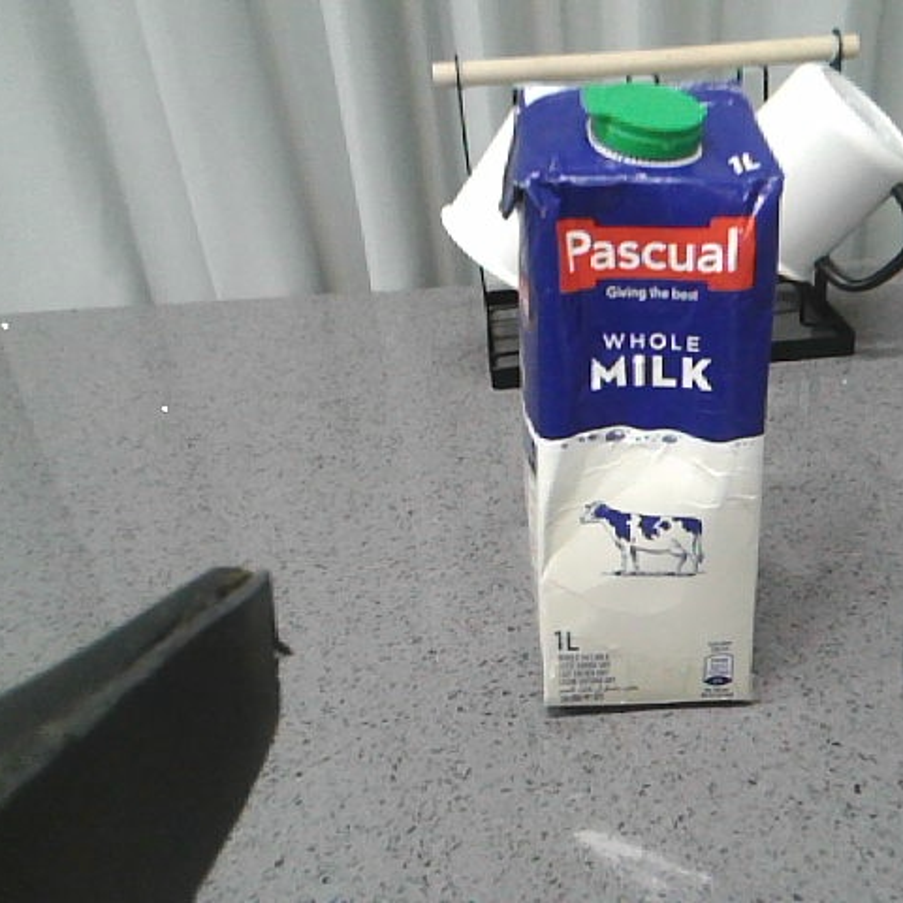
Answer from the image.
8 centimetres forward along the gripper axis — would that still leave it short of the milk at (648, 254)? Yes
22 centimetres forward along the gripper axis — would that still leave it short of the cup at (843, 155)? Yes
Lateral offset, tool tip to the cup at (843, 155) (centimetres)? 13.7 centimetres to the right
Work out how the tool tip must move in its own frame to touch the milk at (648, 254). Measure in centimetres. 1.8 centimetres to the right; 2.4 centimetres up; 15.5 centimetres forward
